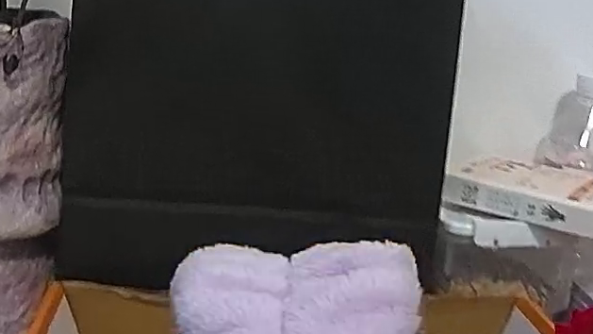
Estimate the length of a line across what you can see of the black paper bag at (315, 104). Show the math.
True size ≈ 24.9 cm
Opposite edges: (66, 86), (452, 114)
Apparent size = √((452 − 66)² + (114 − 86)²) = 387 px
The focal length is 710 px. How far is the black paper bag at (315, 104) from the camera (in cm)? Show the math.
Distance = focal length × true size / apparent size = 710 × 24.9 / 387 = 45.7 cm
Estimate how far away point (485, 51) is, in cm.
56.5
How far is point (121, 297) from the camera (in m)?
0.449
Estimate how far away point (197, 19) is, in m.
0.432
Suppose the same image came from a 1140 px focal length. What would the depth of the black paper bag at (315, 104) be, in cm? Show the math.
Distance = focal length × true size / apparent size = 1140 × 24.9 / 387 = 73.3 cm
